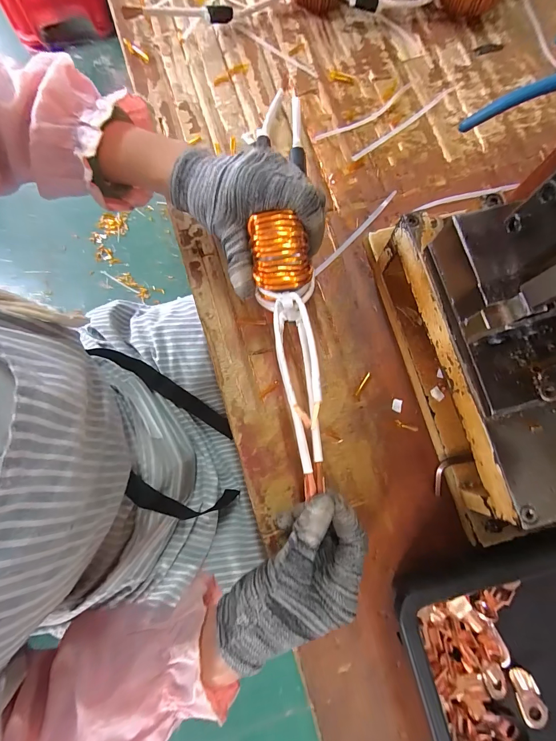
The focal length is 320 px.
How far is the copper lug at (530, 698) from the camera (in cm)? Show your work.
Edge pixels: (517, 667), (539, 730)
True size ≈ 5.4 cm
Size in pixels = sqrt((539 - 517)^2 + (730 - 667)^2) = 67 px
Depth = focal length * true size / size in pixels = 320 * 5.4 / 67 = 25.8 cm
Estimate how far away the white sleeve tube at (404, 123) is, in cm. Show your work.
Edge pixels: (353, 161), (455, 88)
True size ≈ 14.7 cm
Size in pixels = sqrt((455 - 353)^2 + (161 - 88)^2) = 125 px
Depth = focal length * true size / size in pixels = 320 * 14.7 / 125 = 37.6 cm
